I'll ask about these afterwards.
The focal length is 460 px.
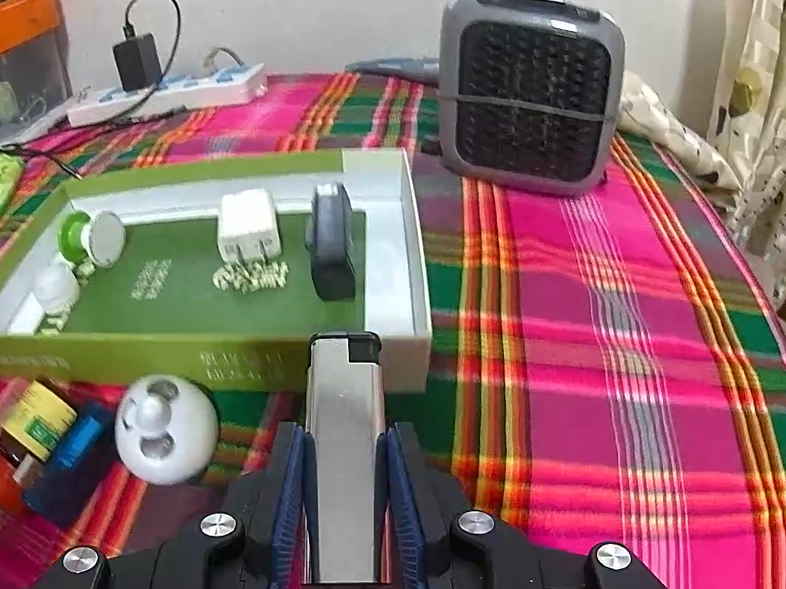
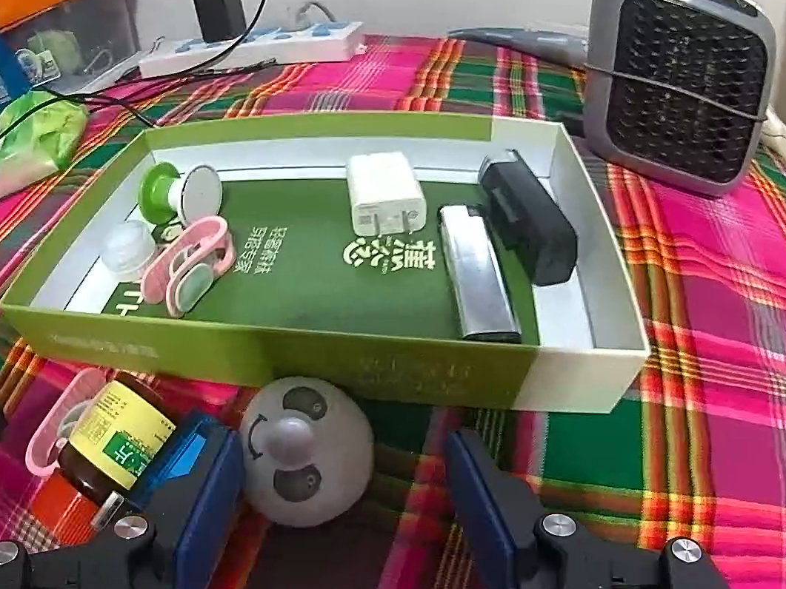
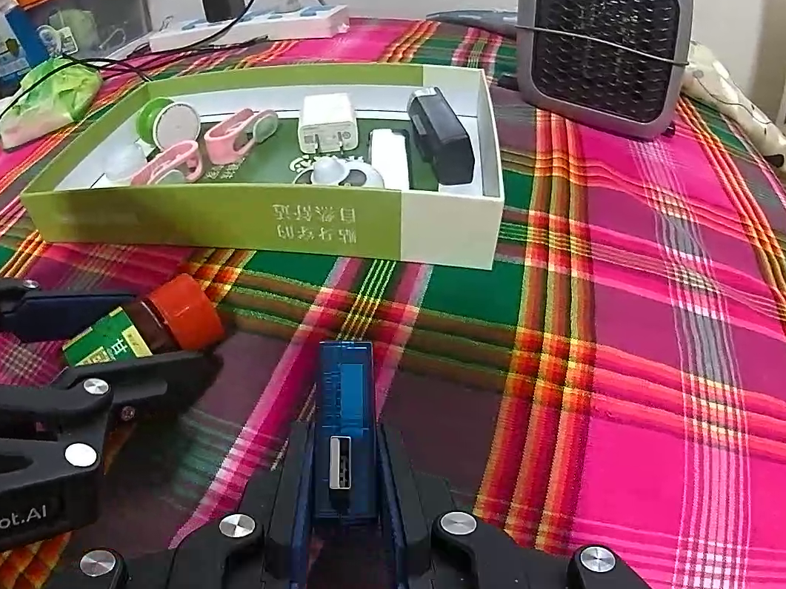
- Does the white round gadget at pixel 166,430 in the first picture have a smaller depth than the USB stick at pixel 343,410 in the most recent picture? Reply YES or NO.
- NO.
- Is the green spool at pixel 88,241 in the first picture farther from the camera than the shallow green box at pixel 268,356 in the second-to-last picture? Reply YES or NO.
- YES.
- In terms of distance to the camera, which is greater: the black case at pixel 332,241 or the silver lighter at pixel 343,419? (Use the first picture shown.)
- The black case.
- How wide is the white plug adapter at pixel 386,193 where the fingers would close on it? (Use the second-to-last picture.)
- Around 3.2 centimeters.
